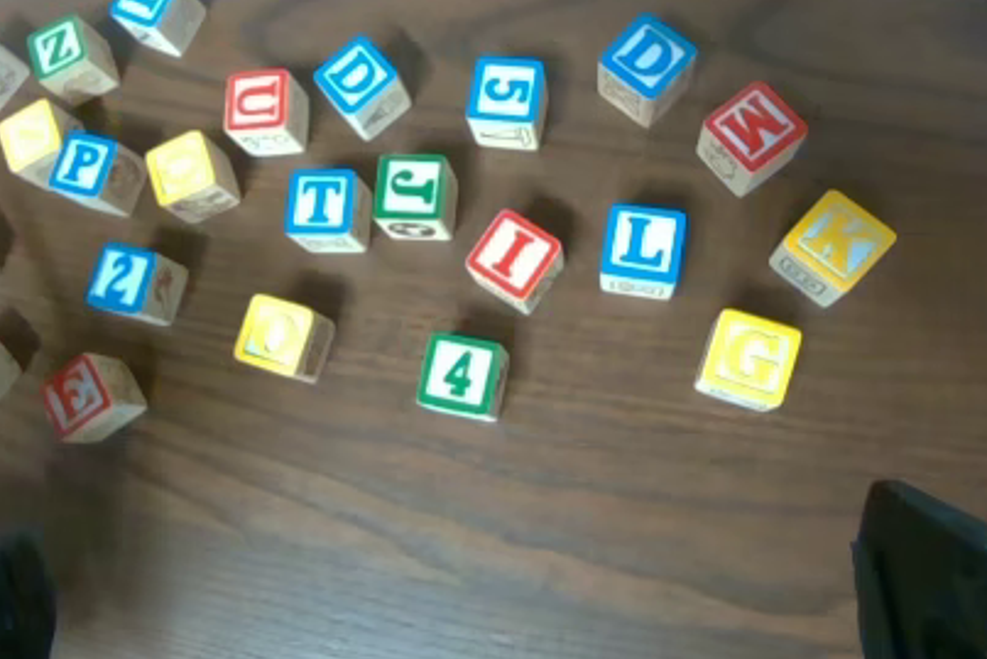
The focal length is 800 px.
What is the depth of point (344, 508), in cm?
34.8
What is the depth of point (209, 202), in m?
0.380
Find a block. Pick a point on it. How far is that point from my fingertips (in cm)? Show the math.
Where the fingertips would meet: at (426, 575), depth ≈ 9.5 cm
Block: at (841, 238), depth ≈ 30.1 cm
Ahead = object depth - fingertip depth = 30.1 - 9.5 = 20.6 cm
Right of the fingertips ≈ 15.8 cm
Down from the fingertips ≈ -5.2 cm
Distance = sqrt(ahead^2 + right^2 + down^2) = sqrt(20.6^2 + 15.8^2 + (-5.2)^2) = 26.5 cm
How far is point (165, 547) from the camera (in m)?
0.361
